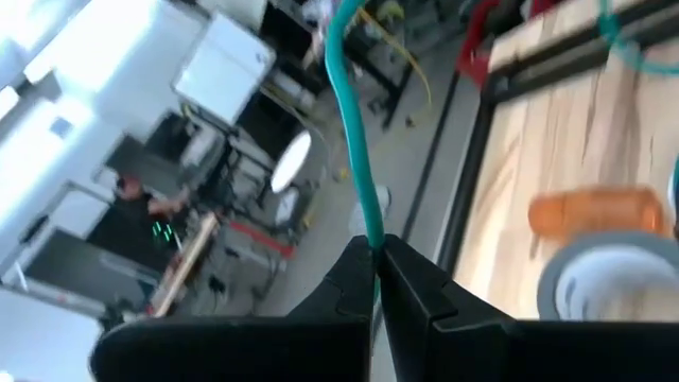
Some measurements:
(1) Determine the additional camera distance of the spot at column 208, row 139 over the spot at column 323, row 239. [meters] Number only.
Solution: 0.81
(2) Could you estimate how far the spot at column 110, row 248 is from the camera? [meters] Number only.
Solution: 3.20
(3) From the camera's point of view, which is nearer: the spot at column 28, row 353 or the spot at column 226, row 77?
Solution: spot at column 28, row 353
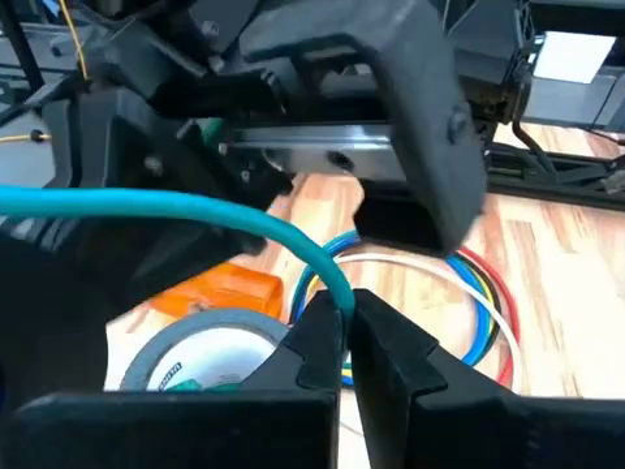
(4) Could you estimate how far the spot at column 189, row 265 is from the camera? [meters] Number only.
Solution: 0.13
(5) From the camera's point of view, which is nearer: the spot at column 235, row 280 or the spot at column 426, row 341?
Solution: spot at column 426, row 341
